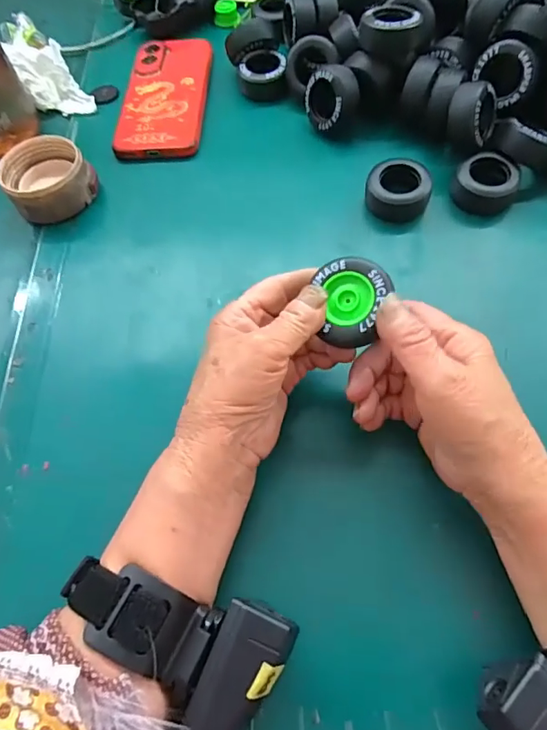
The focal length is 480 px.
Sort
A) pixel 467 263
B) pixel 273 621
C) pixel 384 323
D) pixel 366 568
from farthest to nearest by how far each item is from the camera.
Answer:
pixel 467 263 > pixel 366 568 > pixel 384 323 > pixel 273 621

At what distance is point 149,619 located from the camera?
20.9 centimetres

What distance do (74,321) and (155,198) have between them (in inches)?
5.10

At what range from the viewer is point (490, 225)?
14.84 inches

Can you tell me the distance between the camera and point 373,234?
1.233 ft

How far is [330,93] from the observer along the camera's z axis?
15.66 inches

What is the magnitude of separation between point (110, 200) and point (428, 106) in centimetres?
27.5

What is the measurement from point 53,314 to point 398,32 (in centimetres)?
35.2

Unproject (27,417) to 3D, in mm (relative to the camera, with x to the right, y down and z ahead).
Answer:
(-164, 35, 325)

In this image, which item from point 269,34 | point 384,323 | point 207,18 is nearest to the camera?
point 384,323

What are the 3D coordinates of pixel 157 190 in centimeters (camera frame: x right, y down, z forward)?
(-9.9, -14.9, 41.5)

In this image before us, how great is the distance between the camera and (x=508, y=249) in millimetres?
369

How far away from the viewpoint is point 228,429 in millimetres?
241

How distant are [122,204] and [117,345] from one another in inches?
5.57

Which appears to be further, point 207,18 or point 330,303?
point 207,18

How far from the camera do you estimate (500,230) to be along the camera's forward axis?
0.373 m

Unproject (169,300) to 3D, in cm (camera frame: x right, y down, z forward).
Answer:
(-7.8, -4.8, 36.3)

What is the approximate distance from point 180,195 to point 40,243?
12.1 cm

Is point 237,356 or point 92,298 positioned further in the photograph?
point 92,298

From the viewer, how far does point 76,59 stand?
0.508m

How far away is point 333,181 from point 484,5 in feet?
0.563

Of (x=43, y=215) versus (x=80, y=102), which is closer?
(x=43, y=215)

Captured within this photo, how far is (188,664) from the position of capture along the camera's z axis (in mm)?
218
